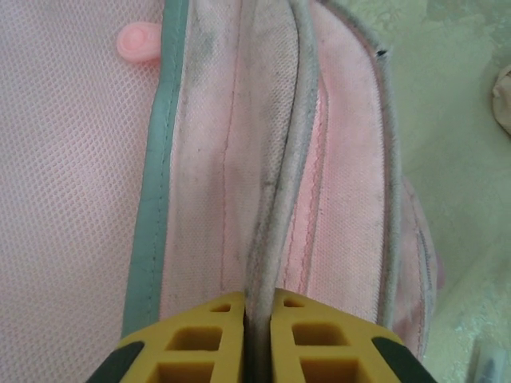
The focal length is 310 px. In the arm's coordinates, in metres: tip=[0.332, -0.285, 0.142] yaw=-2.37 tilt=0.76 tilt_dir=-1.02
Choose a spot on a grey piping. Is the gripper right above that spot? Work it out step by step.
Grey piping: at (275, 199)
Where the gripper would land: (254, 303)
Gap right in the picture ≈ 0.000 m
Gap up in the picture ≈ 0.026 m
Picture right, in the arm's axes = (cos(yaw), sin(yaw)) = (cos(-2.37), sin(-2.37)) = (-0.717, -0.697)
Picture up, in the arm's axes = (-sin(yaw), cos(yaw)) = (0.697, -0.717)
Move = gap right × picture right + gap up × picture up = 0.000 × (-0.717, -0.697) + 0.026 × (0.697, -0.717) = (0.018, -0.019) m
Target = tip + move = (0.332, -0.285) + (0.018, -0.019) = (0.350, -0.304) m
Length of the move = √(0.018² + (-0.019)²) = 0.026 m
Lined up (within 0.02 m)? 0.026 ≥ 0.02, so no
